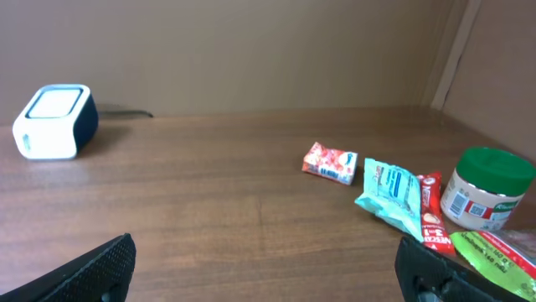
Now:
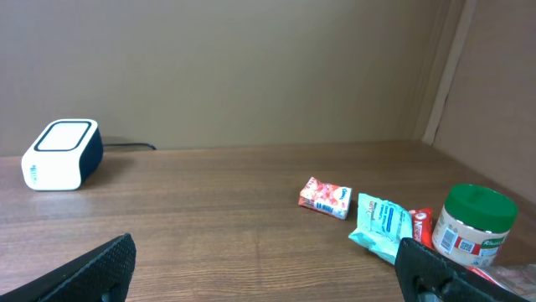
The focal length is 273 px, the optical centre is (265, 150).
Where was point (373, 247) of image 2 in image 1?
[379, 211]
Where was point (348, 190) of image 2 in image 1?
[354, 155]
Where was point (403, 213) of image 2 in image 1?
[411, 178]
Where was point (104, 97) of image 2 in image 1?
[95, 62]
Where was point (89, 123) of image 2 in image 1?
[81, 89]
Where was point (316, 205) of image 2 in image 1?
[320, 170]
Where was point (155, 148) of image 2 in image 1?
[152, 116]
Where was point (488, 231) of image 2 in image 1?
[502, 195]
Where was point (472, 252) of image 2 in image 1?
[483, 216]
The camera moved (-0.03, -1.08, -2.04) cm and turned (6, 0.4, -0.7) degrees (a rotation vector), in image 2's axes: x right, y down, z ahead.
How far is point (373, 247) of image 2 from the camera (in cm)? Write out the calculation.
In image 1: (379, 211)
Lens distortion: small
Corrected for the turn = (379, 211) rotated by (-6, -0.4, 0.7) degrees = (379, 243)
Disparity in x = 379 - 373 = 6 px, too small to triangulate
Estimated depth ≈ 33.4 cm
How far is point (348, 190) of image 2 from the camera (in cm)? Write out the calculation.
In image 1: (354, 155)
Lens distortion: small
Corrected for the turn = (354, 155) rotated by (-6, -0.4, 0.7) degrees = (352, 185)
Disparity in y = 185 - 190 = -5 px, too small to triangulate
Estimated depth ≈ 43.1 cm
